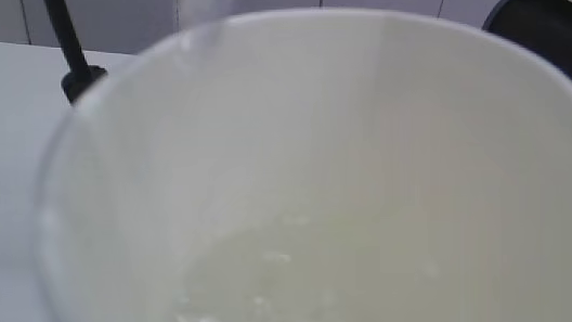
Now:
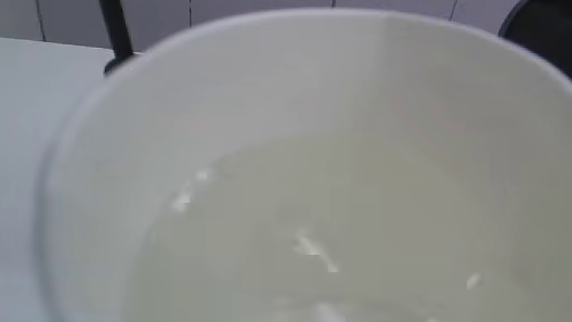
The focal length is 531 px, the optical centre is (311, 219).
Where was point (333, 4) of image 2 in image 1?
[319, 3]
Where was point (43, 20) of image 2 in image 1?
[28, 22]
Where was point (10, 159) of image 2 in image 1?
out of view
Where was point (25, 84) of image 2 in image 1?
[9, 87]
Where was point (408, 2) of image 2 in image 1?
[395, 0]
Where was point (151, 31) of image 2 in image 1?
[137, 32]
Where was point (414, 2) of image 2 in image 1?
[400, 0]
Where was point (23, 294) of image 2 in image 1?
[8, 299]
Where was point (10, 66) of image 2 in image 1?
out of view
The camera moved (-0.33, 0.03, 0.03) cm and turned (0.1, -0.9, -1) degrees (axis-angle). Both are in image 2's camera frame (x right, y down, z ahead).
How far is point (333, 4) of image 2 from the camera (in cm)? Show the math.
Same point in image 1: (319, 3)
Lens distortion: small
With the camera's turn undone = (319, 3) rotated by (-0.1, 0.9, 1) degrees = (331, 4)
Parallax in x = 331 − 333 = -2 px, too small to triangulate
Depth ≈ 127.9 cm
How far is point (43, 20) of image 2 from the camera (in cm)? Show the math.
Same point in image 1: (28, 22)
Lens distortion: small
With the camera's turn undone = (28, 22) rotated by (-0.1, 0.9, 1) degrees = (42, 20)
Parallax in x = 42 − 43 = -1 px, too small to triangulate
Depth ≈ 121.8 cm
